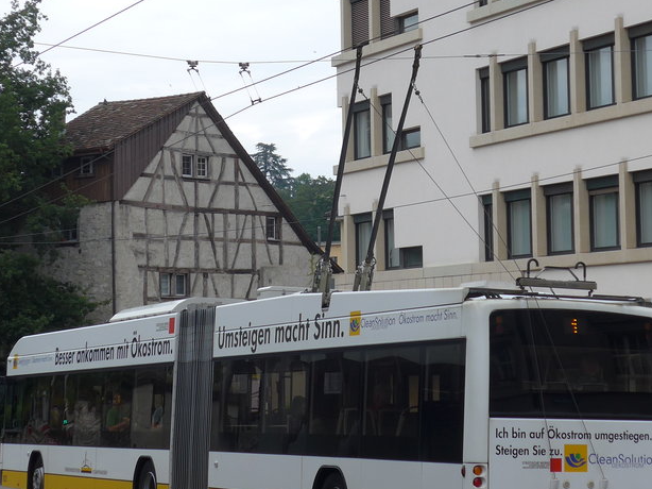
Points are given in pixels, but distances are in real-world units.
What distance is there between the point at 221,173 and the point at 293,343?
40.1m

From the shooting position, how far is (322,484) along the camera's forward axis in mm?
18194

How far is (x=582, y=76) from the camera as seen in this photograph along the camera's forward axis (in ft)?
109

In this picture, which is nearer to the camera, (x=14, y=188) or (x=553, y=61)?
(x=553, y=61)

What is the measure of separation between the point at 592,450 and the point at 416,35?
2367 cm

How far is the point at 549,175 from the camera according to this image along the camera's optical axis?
1346 inches

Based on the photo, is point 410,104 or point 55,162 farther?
point 55,162

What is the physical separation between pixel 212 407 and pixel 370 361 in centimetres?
435

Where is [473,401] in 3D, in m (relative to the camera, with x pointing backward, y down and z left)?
(-15.49, 1.56, -1.47)

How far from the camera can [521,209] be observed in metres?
35.4

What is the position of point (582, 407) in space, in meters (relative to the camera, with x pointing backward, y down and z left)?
(-15.97, 1.68, -2.64)

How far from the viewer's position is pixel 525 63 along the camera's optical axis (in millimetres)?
35075

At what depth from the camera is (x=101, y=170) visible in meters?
56.0

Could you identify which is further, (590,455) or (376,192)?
(376,192)

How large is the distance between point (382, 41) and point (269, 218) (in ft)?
70.8

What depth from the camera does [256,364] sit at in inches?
787

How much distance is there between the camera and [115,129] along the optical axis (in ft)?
188

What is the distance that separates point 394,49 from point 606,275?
9.61m

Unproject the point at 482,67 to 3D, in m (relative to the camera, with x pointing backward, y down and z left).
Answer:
(-36.44, -4.18, -3.71)

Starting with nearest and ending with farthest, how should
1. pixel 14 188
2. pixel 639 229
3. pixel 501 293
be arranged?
pixel 501 293
pixel 639 229
pixel 14 188

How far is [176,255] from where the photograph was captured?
56765 millimetres

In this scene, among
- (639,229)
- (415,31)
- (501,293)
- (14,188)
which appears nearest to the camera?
(501,293)

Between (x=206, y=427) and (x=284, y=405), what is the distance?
2383mm
